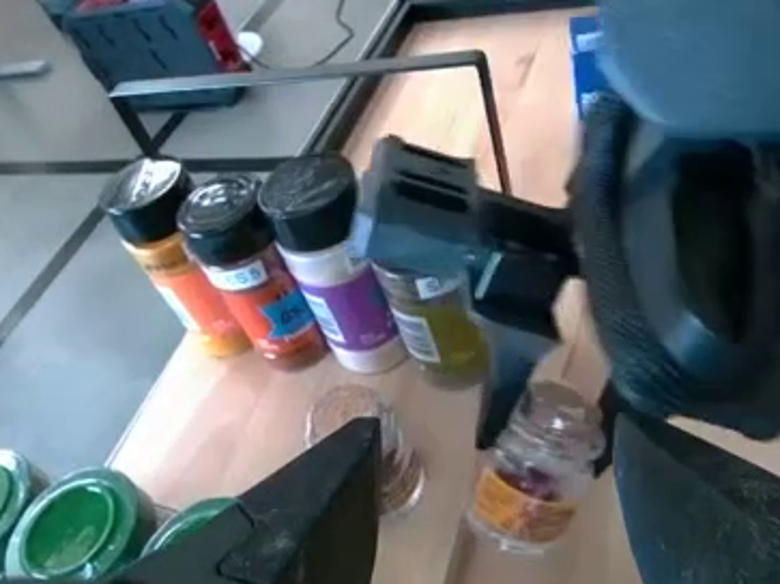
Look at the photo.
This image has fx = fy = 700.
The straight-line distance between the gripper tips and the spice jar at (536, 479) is 5.6 in.
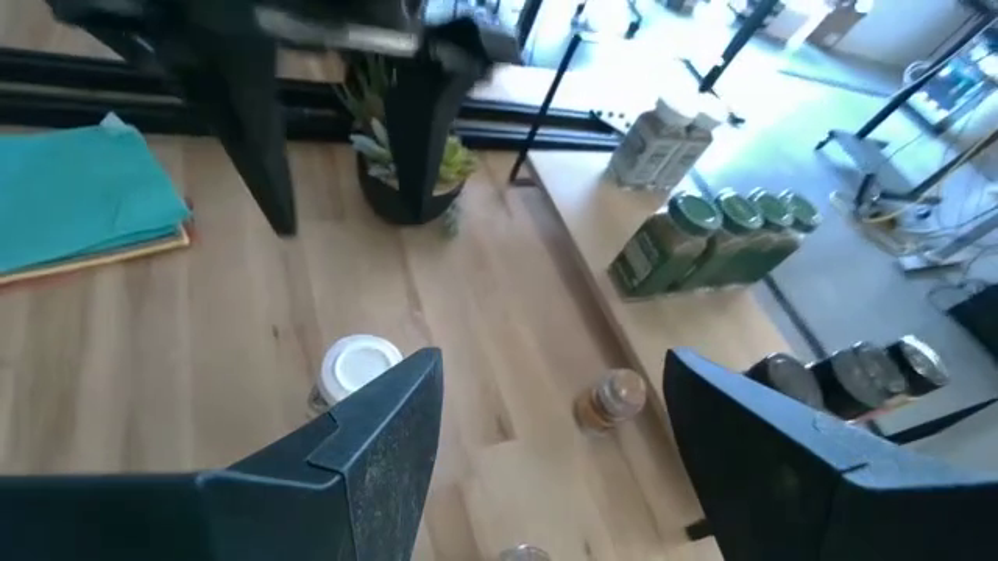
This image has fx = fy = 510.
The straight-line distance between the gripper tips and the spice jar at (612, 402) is 11.7 in.
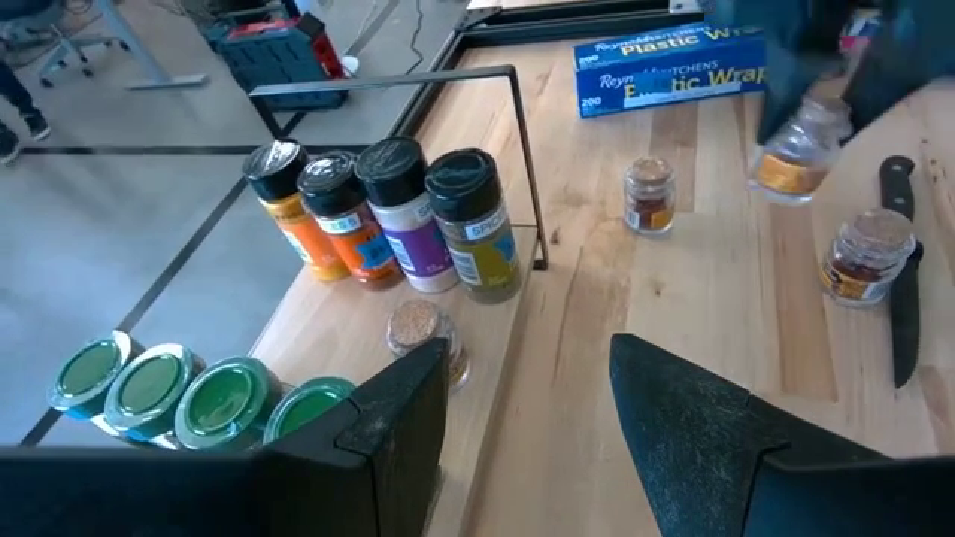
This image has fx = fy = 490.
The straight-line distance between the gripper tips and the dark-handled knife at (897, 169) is 17.1 in.
